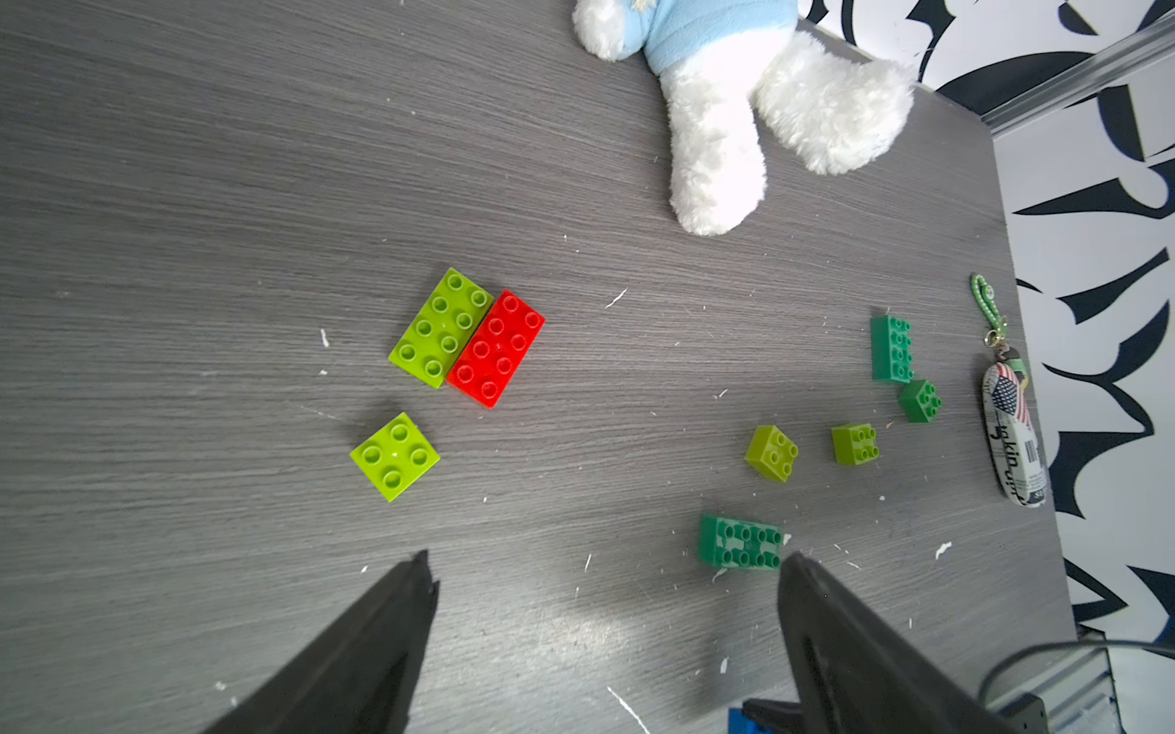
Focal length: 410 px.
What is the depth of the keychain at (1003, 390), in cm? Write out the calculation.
Actual span ≈ 5.5 cm
Opposite edges: (983, 394), (1027, 386)
Apparent span = √((1027 - 983)² + (394 - 386)²) = 45 px
Distance = focal length × actual span / apparent span = 410 × 5.5 / 45 = 50.1 cm
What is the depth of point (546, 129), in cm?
30.5
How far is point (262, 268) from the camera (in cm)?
21.9
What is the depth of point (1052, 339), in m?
0.625
